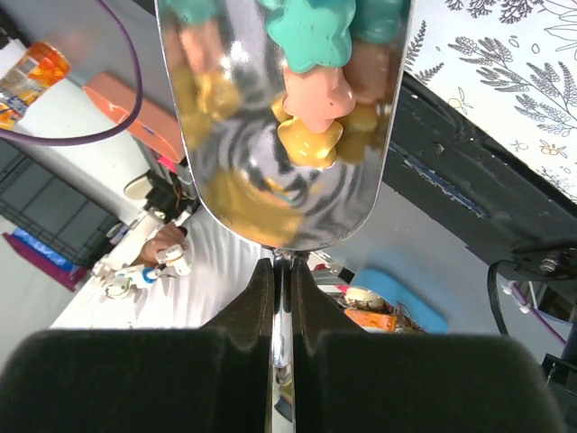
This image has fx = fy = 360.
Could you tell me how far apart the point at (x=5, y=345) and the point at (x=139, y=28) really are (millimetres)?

2510mm.

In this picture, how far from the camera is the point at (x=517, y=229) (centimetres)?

30.3cm.

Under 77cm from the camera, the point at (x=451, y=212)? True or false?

True.

